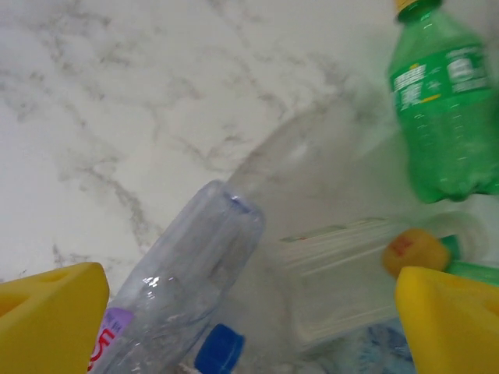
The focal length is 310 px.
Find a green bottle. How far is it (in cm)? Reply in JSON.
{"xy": [440, 117], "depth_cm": 19.8}
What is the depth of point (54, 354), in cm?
7.2
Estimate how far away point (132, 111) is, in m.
0.22
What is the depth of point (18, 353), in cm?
6.2
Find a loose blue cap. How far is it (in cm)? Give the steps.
Position in the image: (219, 351)
Endpoints: (203, 343), (237, 362)
Span in pixels = √((237 - 203)² + (362 - 343)²) = 39 px
Physical span ≈ 2.3 cm
Distance = focal length × physical span / span in pixels = 310 × 2.3 / 39 = 18.3 cm
